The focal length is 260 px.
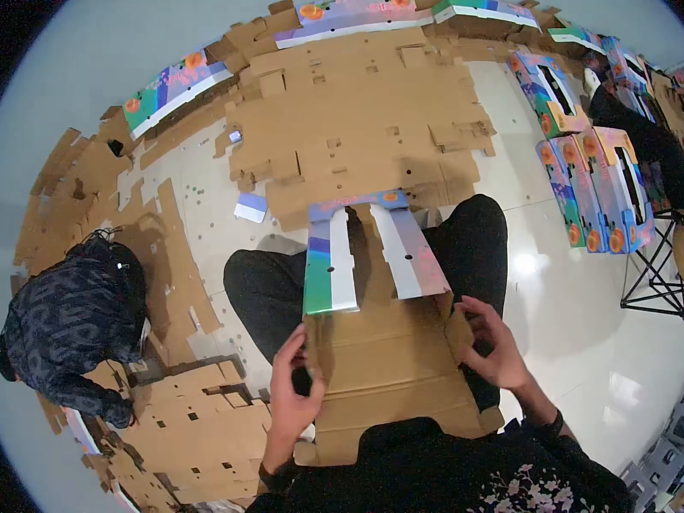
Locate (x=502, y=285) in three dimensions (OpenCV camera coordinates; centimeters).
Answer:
(34.3, 5.9, 48.7)

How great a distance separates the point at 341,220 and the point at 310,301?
247mm

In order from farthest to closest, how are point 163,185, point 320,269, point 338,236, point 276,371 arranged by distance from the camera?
1. point 163,185
2. point 338,236
3. point 320,269
4. point 276,371

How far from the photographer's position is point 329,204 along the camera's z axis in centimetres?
68.1

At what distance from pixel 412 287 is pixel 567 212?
2.514ft

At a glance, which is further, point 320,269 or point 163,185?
point 163,185

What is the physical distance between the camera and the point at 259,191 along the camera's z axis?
2.590ft

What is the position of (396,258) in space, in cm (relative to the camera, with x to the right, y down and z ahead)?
(9.8, 0.3, 47.1)

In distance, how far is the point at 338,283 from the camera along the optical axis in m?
0.443

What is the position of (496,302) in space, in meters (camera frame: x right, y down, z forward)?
(0.326, 0.096, 0.482)

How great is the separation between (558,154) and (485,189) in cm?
33.5

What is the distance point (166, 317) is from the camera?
83.3cm

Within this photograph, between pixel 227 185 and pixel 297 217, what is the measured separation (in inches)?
11.36

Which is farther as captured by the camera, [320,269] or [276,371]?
[320,269]

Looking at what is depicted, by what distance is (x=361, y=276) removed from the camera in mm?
595

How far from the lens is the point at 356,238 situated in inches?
26.75

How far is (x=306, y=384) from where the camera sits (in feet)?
1.138

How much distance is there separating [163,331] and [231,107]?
862mm

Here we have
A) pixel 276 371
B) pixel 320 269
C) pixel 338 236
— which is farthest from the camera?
pixel 338 236

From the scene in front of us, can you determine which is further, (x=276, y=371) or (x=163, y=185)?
(x=163, y=185)

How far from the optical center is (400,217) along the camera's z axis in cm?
59.0

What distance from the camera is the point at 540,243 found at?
0.715m

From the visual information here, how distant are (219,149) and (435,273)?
83.5cm
